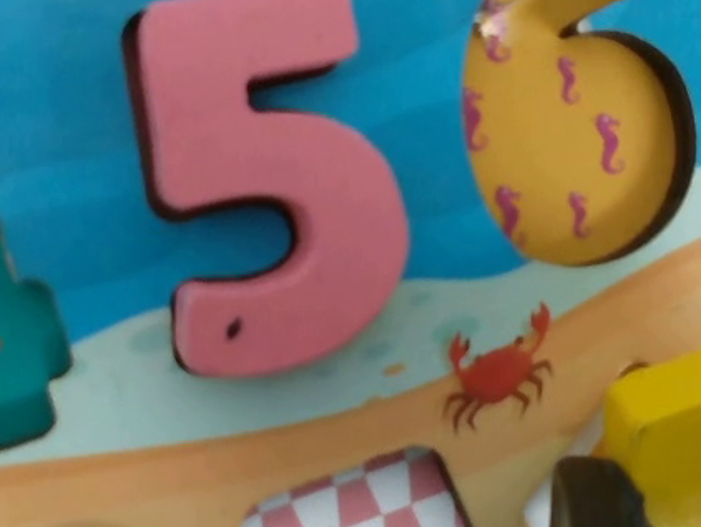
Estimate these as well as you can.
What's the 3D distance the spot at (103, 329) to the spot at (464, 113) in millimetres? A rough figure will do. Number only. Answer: 51
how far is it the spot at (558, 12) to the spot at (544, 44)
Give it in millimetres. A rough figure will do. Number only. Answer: 4
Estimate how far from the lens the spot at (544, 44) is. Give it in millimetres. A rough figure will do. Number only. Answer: 128
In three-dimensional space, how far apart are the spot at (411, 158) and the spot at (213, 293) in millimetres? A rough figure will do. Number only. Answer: 29
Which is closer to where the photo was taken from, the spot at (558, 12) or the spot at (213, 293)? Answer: spot at (213, 293)
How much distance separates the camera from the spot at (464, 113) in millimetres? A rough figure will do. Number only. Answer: 126
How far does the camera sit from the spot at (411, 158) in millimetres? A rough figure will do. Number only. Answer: 120
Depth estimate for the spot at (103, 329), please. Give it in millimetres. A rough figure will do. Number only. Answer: 112
